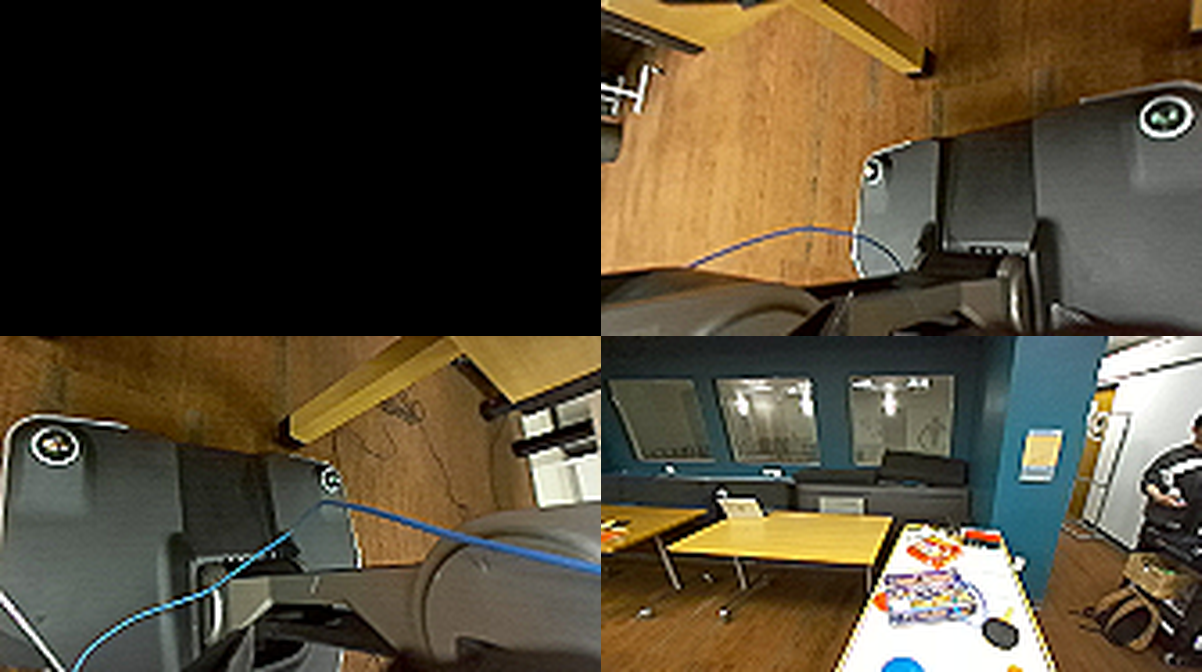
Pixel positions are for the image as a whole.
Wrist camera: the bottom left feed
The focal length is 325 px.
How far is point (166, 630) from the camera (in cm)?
45.6
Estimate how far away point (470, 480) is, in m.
1.990
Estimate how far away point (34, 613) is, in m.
0.390
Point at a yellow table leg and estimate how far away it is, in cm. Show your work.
Location: (359, 391)
Endpoints: (359, 367), (378, 400)
Span in the image = √((378 − 359)² + (400 − 367)²) = 38 px
Real span ≈ 9.7 cm
Depth = focal length × real span ÷ span in the image = 325 × 9.7 ÷ 38 = 83.0 cm
